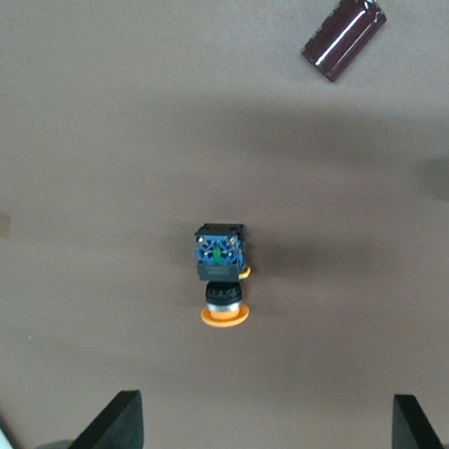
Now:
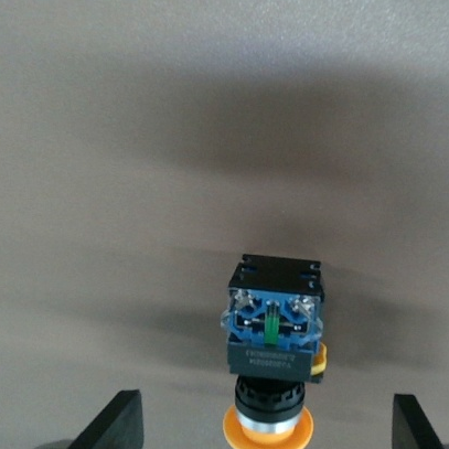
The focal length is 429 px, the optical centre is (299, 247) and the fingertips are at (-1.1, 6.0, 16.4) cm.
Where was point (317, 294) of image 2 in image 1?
[236, 235]
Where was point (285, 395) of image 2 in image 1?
[228, 290]
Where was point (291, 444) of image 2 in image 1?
[237, 318]
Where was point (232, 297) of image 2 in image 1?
[197, 240]
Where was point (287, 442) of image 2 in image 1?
[235, 317]
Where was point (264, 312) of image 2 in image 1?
[212, 246]
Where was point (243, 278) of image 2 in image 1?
[202, 231]
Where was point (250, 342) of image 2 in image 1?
[207, 262]
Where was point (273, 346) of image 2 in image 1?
[218, 264]
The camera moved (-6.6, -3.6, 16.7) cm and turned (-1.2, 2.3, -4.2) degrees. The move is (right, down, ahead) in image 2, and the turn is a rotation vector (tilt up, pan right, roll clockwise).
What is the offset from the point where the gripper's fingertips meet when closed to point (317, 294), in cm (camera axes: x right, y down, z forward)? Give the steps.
Same point in image 1: (236, 235)
Lens distortion: small
Without the rotation = (236, 235) rotated by (1.2, -2.3, 4.2) degrees = (220, 221)
Shift in x = 220 − 317 = -97 px
Pixels from centre = 220 − 299 = -79 px
Depth = (focal length × move right − pixels from centre × move ahead) ÷ shift = (429 × (-6.6) − (-79) × 16.7) ÷ (-97) = (-2831.4 − (-1319.3)) ÷ (-97) = -1512.1 ÷ (-97) = 15.6 cm
Right of the camera = (x − centre x) × depth ÷ focal length = (317 − 299) × 15.6 ÷ 429 = 0.7 cm
Down from the camera = (y − centre y) × depth ÷ focal length = (294 − 247) × 15.6 ÷ 429 = 1.7 cm
From the fingertips = (right, down, depth) − fingertips = (0.7, 1.7, 15.6) − (-1.1, 6.0, 16.4) = (1.8, -4.3, -0.8) cm
If I closed now, would that point be between the fingertips? no
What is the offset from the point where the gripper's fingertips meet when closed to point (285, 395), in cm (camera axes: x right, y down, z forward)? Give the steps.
Same point in image 1: (228, 290)
Lens distortion: small
Without the rotation = (228, 290) rotated by (1.2, -2.3, 4.2) degrees = (208, 275)
Shift in y = 275 − 395 = -120 px
Pixels from centre = 275 − 247 = 28 px
Depth = (focal length × move down − pixels from centre × move ahead) ÷ shift = (429 × (-3.6) − 28 × 16.7) ÷ (-120) = (-1544.4 − 467.6) ÷ (-120) = -2012 ÷ (-120) = 16.8 cm
Right of the camera = (x − centre x) × depth ÷ focal length = (285 − 299) × 16.8 ÷ 429 = -0.5 cm
Down from the camera = (y − centre y) × depth ÷ focal length = (395 − 247) × 16.8 ÷ 429 = 5.8 cm
From the fingertips = (right, down, depth) − fingertips = (-0.5, 5.8, 16.8) − (-1.1, 6.0, 16.4) = (0.6, -0.2, 0.4) cm
If I closed now, would that point be between the fingertips? yes
